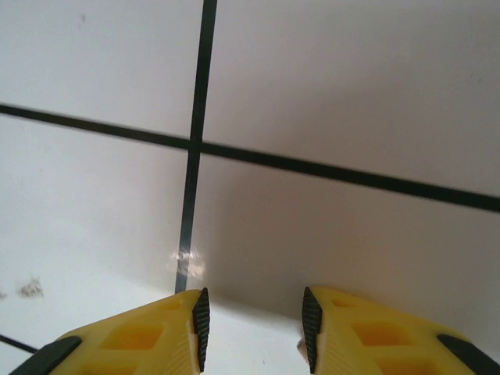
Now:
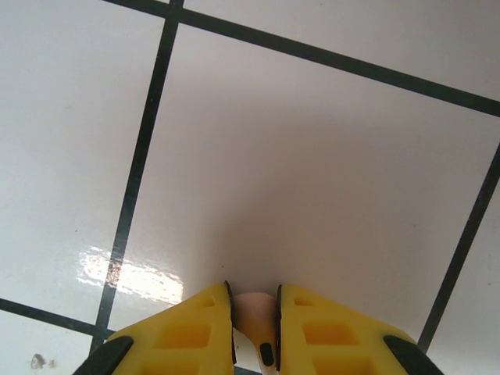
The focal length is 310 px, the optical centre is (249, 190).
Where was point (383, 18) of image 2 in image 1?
[406, 131]
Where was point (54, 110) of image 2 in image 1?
[111, 232]
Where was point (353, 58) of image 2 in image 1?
[375, 174]
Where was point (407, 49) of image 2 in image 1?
[437, 161]
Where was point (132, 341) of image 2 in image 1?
on the gripper
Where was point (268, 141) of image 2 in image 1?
[294, 256]
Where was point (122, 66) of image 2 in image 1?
[158, 195]
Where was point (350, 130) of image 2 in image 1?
[377, 244]
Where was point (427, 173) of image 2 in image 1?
[472, 287]
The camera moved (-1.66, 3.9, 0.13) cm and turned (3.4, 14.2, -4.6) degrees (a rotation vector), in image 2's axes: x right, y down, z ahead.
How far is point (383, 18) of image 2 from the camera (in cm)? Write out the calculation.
In image 1: (406, 131)
Lens distortion: small
Without the rotation = (406, 131) rotated by (-3.4, -14.2, 4.6) degrees = (321, 163)
Shift in y = 163 - 18 = 145 px
Pixels from centre = 163 - 190 = -27 px
Depth = (focal length × move down - pixels from centre × move ahead) / shift = (310 × 3.9 - (-27) × 0.13) / 145 = (1209 - (-3.51)) / 145 = 1212.51 / 145 = 8.4 cm
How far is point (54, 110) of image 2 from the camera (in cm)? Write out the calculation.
In image 1: (111, 232)
Lens distortion: small
Without the rotation = (111, 232) rotated by (-3.4, -14.2, 4.6) degrees = (-1, 243)
Shift in y = 243 - 110 = 133 px
Pixels from centre = 243 - 190 = 53 px
Depth = (focal length × move down - pixels from centre × move ahead) / shift = (310 × 3.9 - 53 × 0.13) / 133 = (1209 - 6.89) / 133 = 1202.11 / 133 = 9.0 cm
